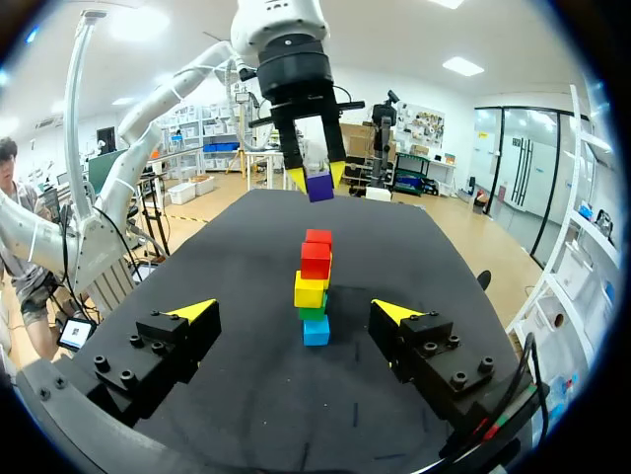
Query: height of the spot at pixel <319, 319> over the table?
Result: 3.4 cm.
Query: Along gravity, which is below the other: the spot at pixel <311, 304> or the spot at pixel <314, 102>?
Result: The spot at pixel <311, 304>.
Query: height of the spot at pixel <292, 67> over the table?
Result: 29.4 cm.
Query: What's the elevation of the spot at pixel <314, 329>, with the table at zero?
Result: 3.1 cm.
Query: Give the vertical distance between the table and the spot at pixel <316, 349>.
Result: 0.0 cm.
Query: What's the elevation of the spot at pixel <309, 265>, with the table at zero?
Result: 10.8 cm.
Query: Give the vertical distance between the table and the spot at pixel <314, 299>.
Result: 7.3 cm.
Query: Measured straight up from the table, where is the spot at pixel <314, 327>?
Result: 3.0 cm.
